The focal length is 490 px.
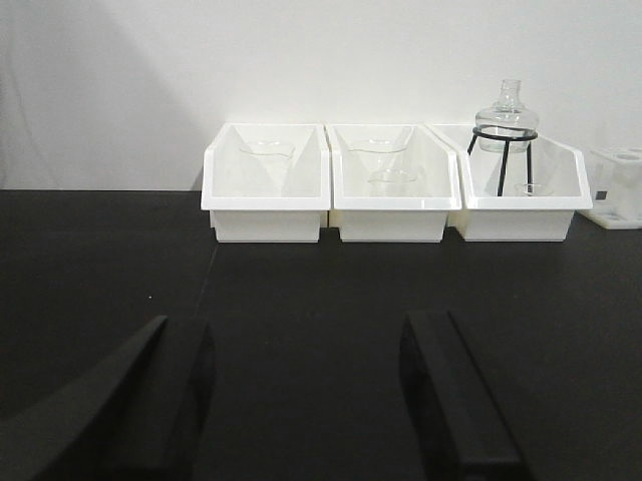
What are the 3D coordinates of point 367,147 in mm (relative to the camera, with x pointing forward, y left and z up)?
(653, -81, 97)

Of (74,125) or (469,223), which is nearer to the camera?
(469,223)

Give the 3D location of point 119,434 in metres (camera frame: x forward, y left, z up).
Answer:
(0.077, 0.028, -0.033)

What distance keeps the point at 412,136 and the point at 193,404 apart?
0.697 m

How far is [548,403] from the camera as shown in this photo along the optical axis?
362mm

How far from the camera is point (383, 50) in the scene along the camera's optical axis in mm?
723

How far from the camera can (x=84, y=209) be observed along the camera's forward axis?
28.07 inches

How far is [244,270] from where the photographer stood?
0.548 meters

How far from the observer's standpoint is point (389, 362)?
0.402 meters

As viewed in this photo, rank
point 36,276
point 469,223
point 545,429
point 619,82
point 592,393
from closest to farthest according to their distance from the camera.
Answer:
1. point 545,429
2. point 592,393
3. point 36,276
4. point 469,223
5. point 619,82

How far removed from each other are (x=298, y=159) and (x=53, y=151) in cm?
37.8

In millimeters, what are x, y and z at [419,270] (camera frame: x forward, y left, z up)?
(554, -127, -55)

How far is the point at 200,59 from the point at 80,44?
16.6 cm

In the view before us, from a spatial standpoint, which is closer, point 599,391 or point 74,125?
point 599,391

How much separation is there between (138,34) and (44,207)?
28.2 cm

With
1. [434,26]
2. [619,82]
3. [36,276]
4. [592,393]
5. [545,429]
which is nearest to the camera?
[545,429]

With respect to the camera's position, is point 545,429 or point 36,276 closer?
point 545,429

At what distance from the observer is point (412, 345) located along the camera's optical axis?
104 millimetres

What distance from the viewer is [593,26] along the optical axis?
0.720 metres

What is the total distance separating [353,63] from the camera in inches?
28.73

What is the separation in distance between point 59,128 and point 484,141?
0.614m

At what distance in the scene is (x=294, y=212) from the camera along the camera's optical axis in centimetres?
59.3

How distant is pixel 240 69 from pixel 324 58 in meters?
0.124
